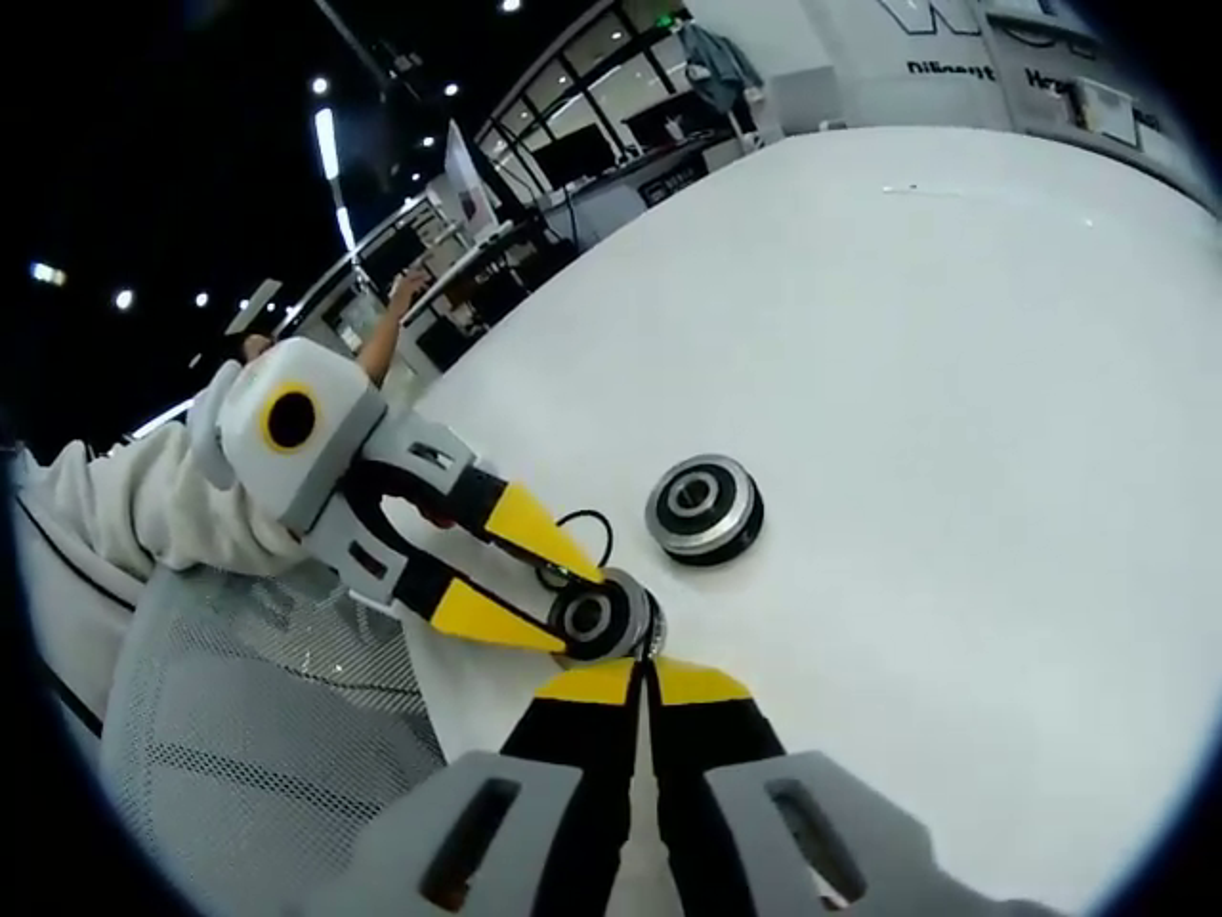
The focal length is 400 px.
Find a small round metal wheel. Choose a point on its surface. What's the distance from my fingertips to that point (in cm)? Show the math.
Where the fingertips would meet: pixel (643, 654), depth ~ 12.5 cm
Small round metal wheel: pixel (707, 505), depth ~ 13.8 cm
Forward = object depth - fingertip depth = 13.8 - 12.5 = 1.3 cm
Right of the fingertips ~ 2.2 cm
Down from the fingertips ~ -4.9 cm
Distance = sqrt(forward**2 + right**2 + down**2) = sqrt(1.3**2 + 2.2**2 + (-4.9)**2) = 5.5 cm
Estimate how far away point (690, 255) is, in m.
0.370
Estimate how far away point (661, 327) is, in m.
0.289
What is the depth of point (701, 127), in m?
1.747
